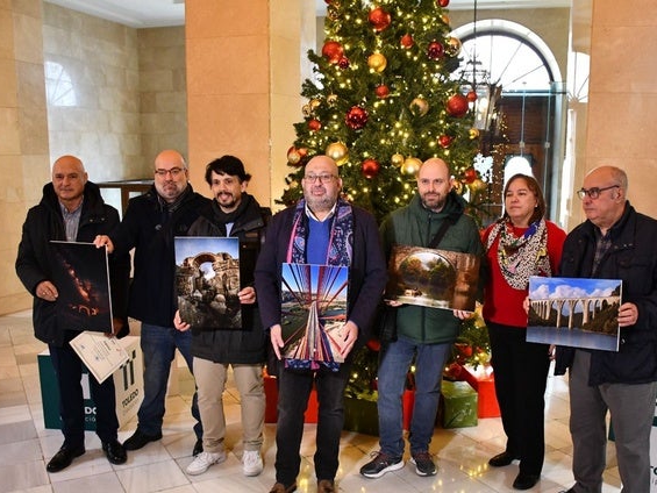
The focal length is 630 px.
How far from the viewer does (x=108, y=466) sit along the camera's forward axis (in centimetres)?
376

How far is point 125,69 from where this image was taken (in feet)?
40.7

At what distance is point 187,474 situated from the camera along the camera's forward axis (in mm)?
3645

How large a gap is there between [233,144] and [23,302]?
4117mm

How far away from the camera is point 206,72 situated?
571cm

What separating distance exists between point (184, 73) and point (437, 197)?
10.3 meters

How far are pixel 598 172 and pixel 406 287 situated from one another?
1052 mm

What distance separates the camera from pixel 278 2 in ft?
18.4

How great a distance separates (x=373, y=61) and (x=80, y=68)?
346 inches

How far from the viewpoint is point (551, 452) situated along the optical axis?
152 inches

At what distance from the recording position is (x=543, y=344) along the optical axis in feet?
10.7

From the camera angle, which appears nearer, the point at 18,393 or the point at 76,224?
the point at 76,224

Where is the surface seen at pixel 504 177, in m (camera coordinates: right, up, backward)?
(3.35, 1.32, -11.96)

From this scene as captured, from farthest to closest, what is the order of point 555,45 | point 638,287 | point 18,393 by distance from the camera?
point 555,45
point 18,393
point 638,287

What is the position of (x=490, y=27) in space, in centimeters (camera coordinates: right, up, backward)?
(297, 402, -1150)

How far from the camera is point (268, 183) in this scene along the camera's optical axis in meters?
5.70

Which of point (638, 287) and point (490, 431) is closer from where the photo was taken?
point (638, 287)

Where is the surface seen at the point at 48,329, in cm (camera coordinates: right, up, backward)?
(-150, -45, -346)

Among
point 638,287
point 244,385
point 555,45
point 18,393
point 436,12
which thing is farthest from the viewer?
point 555,45

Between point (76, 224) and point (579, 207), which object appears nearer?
point (76, 224)

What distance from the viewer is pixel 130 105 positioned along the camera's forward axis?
41.4ft

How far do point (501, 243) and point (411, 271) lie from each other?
1.73 feet

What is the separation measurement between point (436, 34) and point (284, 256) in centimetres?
200
